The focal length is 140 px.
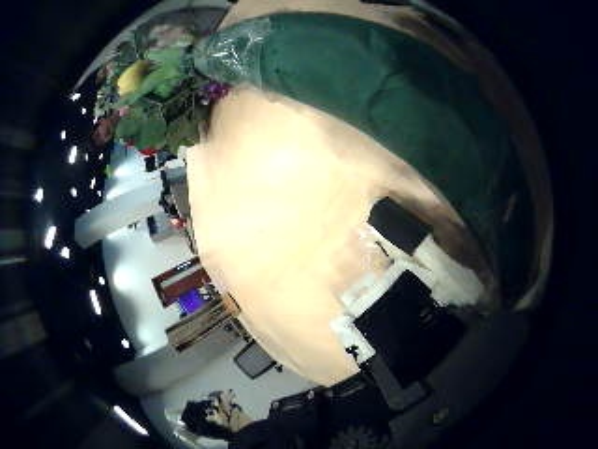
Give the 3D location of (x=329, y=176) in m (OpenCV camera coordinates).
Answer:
(0.022, -0.027, 0.084)

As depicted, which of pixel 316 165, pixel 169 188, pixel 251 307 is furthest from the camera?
pixel 169 188

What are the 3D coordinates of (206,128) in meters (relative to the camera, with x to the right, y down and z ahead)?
(-0.136, -0.143, 0.170)

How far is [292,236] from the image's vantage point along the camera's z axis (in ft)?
0.41

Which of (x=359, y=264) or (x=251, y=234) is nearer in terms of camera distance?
(x=359, y=264)

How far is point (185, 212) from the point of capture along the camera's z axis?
231.2 cm

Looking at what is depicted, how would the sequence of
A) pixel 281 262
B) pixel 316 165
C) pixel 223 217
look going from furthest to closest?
pixel 223 217 > pixel 281 262 > pixel 316 165

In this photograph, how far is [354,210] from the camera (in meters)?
0.08

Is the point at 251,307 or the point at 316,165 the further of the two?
the point at 251,307

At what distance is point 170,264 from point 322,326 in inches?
188.48

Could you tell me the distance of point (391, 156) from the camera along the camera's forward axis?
0.191 feet

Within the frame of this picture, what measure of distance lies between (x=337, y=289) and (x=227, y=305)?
1.550 feet

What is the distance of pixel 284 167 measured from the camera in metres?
0.10

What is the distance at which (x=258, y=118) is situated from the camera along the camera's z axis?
0.336 ft

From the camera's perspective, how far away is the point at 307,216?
4.18 inches

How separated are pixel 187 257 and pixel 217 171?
4717mm

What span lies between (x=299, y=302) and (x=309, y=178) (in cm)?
14.1

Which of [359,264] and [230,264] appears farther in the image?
[230,264]

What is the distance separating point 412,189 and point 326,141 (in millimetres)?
55

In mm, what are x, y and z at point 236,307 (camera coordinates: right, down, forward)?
(-207, 307, 430)

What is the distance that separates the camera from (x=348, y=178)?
77 mm

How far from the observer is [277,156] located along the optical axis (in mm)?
105

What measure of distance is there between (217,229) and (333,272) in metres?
0.25
